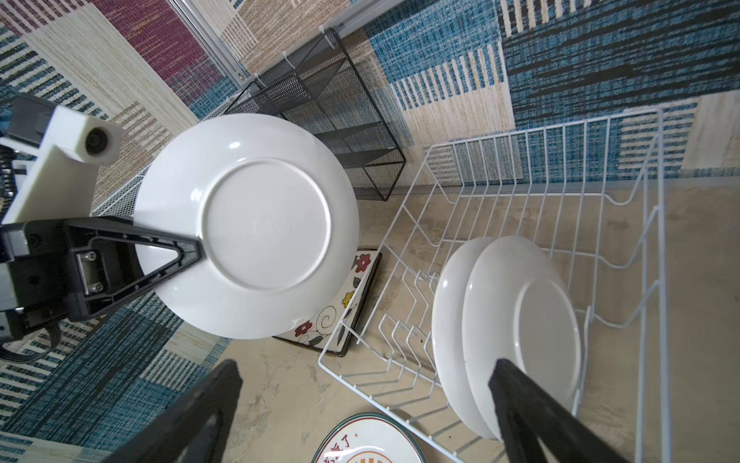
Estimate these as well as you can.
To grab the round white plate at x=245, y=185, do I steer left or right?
left
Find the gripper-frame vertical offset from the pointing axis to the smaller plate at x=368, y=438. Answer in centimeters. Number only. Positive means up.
-32.0
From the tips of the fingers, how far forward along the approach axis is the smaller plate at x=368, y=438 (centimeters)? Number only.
13.9
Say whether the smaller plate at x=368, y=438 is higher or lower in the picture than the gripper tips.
lower
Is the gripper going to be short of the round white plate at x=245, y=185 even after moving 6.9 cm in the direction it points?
yep
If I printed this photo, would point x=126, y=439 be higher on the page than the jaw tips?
nope
